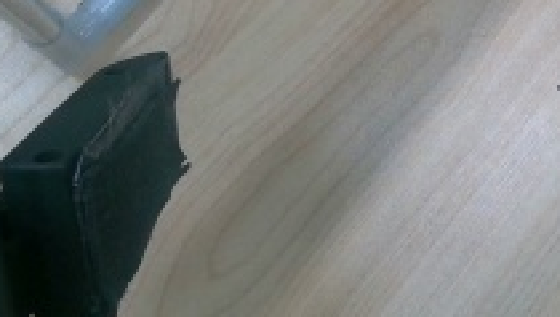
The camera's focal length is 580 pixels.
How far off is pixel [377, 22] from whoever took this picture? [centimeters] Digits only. 18.5
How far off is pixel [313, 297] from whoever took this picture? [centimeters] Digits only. 17.9
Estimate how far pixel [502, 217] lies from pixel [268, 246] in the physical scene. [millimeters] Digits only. 76
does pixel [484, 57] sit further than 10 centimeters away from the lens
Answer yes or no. Yes
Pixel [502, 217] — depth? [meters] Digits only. 0.183
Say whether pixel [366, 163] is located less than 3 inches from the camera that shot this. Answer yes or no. No
